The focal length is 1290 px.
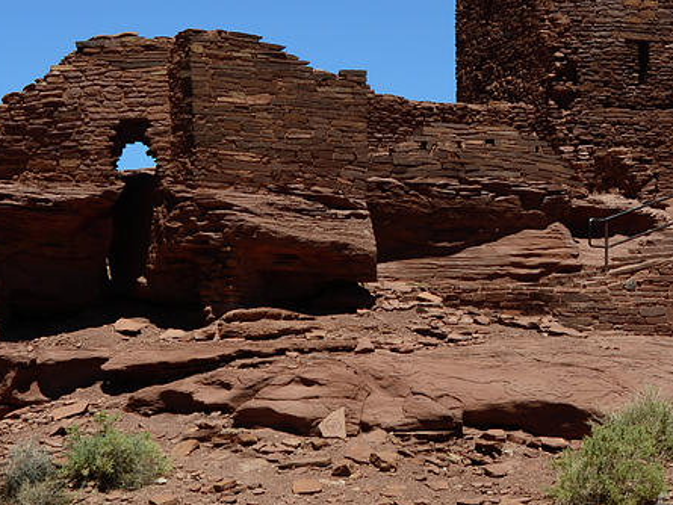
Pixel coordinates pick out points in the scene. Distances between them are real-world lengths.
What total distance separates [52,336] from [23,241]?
1.47 metres

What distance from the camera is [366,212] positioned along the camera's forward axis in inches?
741

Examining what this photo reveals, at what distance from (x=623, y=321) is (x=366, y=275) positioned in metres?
3.72

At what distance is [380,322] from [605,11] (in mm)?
9150

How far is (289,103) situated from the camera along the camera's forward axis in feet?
61.2

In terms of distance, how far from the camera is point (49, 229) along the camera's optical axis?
61.4ft

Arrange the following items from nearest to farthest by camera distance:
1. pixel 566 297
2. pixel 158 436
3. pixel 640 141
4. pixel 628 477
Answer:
pixel 628 477 < pixel 158 436 < pixel 566 297 < pixel 640 141

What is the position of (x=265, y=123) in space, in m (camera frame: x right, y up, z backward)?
(-1.02, 1.85, -18.41)

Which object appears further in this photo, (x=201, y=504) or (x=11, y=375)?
(x=11, y=375)

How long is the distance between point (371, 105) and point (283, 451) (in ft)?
22.8

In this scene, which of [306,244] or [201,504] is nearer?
[201,504]

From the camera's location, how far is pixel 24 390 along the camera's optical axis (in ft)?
58.6

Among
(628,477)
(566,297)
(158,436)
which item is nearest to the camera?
(628,477)

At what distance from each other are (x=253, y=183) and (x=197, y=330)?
2.22 m

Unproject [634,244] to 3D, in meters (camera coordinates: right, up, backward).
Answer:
(4.83, 0.14, -21.35)

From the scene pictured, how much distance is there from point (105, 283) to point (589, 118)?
30.5 feet

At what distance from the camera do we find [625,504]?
12593mm

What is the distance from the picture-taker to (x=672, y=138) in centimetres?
2393

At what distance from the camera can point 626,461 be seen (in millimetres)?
12897

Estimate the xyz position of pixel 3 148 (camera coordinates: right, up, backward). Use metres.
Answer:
(-4.94, 1.53, -18.85)

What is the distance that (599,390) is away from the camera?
51.5ft

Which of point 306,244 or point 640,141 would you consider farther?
point 640,141

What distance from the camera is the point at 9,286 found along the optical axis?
61.9ft
